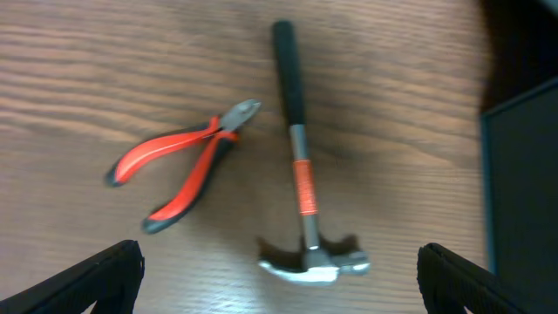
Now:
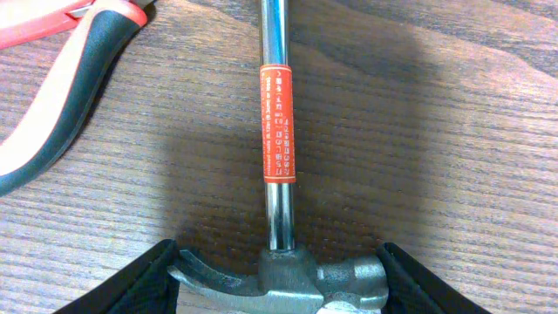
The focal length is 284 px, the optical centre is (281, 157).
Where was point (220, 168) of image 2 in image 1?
[274, 210]
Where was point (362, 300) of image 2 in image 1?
[354, 267]
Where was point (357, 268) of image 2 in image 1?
[350, 254]
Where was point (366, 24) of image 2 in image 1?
[340, 136]
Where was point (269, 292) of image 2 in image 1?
[310, 269]
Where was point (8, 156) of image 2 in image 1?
[175, 209]
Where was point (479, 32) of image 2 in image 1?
[393, 137]
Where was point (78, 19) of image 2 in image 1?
[204, 141]
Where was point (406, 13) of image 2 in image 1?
[358, 130]
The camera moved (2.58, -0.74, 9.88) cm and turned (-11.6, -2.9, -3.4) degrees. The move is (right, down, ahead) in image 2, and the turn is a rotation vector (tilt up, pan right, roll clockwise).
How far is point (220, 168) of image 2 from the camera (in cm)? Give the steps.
In image 1: (274, 210)
Lens distortion: small
Corrected for the turn = (274, 210) rotated by (11.6, 2.9, 3.4) degrees = (287, 152)
Parallax in x = 287 − 220 = 67 px
Pixels from centre = 287 − 281 = 6 px
Depth = (focal length × move right − pixels from centre × move ahead) / parallax = (284 × 2.58 − 6 × 9.88) / 67 = (732.72 − 59.28) / 67 = 673.44 / 67 = 10.1 cm
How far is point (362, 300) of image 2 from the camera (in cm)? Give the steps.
In image 1: (354, 267)
Lens distortion: small
Corrected for the turn = (354, 267) rotated by (11.6, 2.9, 3.4) degrees = (360, 210)
Parallax in y = 210 − 300 = -90 px
Pixels from centre = 210 − 157 = 53 px
Depth = (focal length × move down − pixels from centre × move ahead) / parallax = (284 × (-0.74) − 53 × 9.88) / (-90) = (-210.16 − 523.64) / (-90) = -733.8 / (-90) = 8.2 cm
